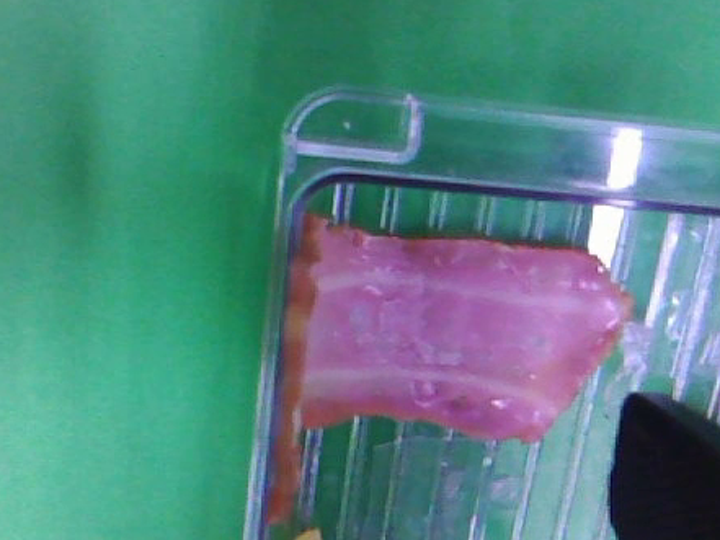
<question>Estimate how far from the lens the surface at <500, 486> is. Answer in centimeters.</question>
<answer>20.9 cm.</answer>
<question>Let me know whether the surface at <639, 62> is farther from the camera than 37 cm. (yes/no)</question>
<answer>no</answer>
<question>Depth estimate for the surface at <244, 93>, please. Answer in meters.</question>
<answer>I'd say 0.170 m.</answer>
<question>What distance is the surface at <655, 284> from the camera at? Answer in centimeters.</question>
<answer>About 19.8 cm from the camera.</answer>
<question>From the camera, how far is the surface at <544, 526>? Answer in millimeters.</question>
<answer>Looks like 215 mm.</answer>
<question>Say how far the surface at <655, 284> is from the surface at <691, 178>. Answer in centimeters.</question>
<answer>About 2.6 cm.</answer>
